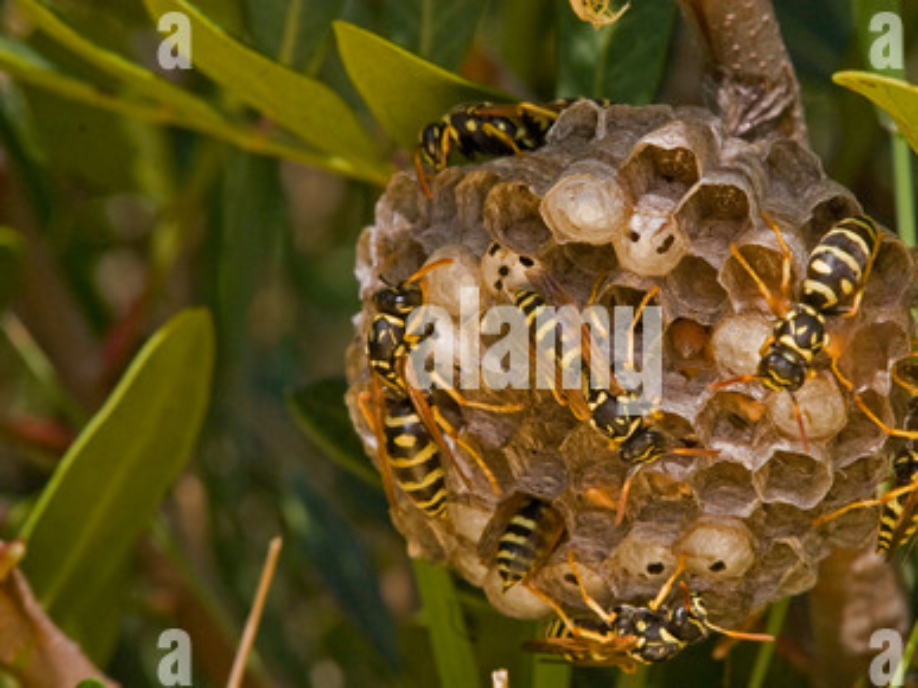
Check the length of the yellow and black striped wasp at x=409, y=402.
~0.015 metres

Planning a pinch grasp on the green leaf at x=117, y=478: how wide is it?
~0.008 metres

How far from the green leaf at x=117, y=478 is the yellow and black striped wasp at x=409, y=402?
~0.027 metres

